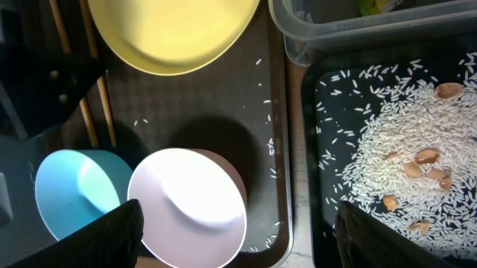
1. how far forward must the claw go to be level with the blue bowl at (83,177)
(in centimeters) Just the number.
17.2
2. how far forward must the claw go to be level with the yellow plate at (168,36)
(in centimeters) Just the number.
18.8
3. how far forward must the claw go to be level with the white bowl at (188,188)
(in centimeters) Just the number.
14.1
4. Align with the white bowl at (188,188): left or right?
left
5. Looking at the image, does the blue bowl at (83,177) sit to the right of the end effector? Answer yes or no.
no
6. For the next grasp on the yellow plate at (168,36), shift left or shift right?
left
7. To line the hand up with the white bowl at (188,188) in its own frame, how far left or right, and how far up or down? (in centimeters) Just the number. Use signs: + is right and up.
[-5.3, -9.3]
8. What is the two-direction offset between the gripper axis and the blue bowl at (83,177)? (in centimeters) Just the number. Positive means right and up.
[-18.8, -10.1]
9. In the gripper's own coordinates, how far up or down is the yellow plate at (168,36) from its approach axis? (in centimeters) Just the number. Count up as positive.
5.9
